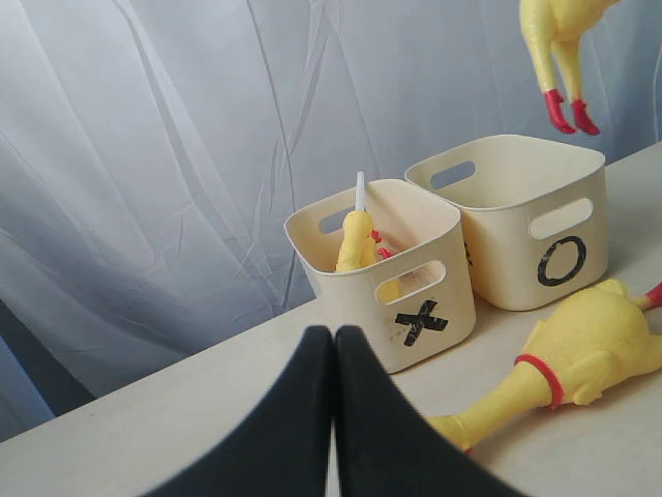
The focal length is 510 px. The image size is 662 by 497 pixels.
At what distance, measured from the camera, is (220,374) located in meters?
0.673

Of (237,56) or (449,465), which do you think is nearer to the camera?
(449,465)

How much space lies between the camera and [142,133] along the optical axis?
0.775 m

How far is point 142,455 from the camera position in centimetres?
57.9

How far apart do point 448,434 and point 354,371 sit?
0.365 m

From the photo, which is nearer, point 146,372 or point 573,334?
point 573,334

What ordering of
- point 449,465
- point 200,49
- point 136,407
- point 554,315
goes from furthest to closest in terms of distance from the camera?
point 200,49
point 136,407
point 554,315
point 449,465

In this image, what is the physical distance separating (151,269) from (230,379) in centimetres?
29.8

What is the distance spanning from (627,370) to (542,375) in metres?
0.076

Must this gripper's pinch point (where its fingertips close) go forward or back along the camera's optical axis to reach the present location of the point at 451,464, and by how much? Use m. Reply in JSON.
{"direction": "back", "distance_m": 0.054}

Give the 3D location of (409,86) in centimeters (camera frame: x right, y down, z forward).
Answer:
(13.4, -23.6, 86.8)

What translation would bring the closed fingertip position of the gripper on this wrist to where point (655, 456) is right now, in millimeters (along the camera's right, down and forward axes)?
(252, 148, 281)

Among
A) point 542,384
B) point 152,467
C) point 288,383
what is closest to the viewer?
point 288,383

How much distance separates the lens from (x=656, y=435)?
41.6cm

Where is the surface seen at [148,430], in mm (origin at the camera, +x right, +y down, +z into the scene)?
(-217, 245, 616)

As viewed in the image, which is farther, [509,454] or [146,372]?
[146,372]

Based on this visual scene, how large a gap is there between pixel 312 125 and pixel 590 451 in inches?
23.43

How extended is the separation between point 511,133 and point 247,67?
0.501 meters

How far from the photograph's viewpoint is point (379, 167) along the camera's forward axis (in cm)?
89.9

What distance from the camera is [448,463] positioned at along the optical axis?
6.6 centimetres

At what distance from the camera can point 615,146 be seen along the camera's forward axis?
3.369 feet

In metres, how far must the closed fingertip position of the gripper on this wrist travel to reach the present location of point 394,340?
0.444

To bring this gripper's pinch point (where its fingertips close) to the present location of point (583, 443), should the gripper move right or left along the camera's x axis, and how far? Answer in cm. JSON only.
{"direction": "right", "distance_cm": 21.0}

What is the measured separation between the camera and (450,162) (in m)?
0.773

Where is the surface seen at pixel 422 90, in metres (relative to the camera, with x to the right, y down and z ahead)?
(0.159, -0.231, 0.877)

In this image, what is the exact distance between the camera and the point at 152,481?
1.759 ft

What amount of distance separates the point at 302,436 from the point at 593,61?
3.465 ft
